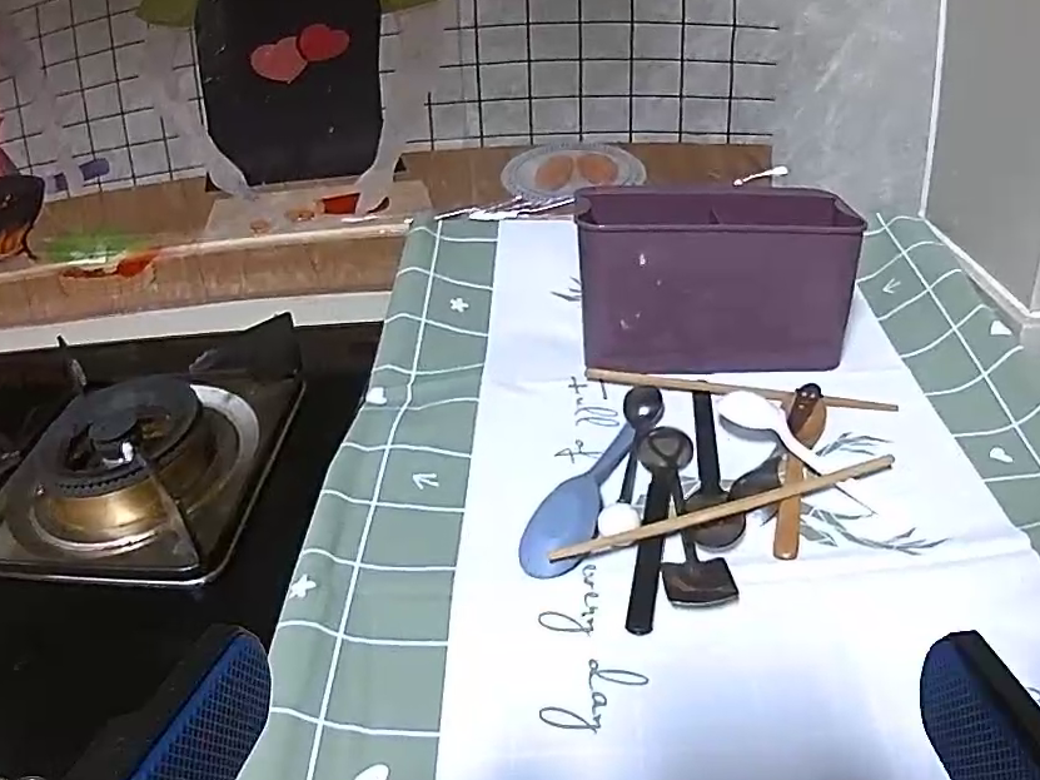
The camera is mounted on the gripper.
measured depth of the white spoon at (752, 412) = 47.3 cm
the purple box observed depth = 47.4 cm
the purple box width across = 17.8 cm
straight-line distance the white spoon at (752, 412) to the purple box at (697, 277) = 9.1 cm
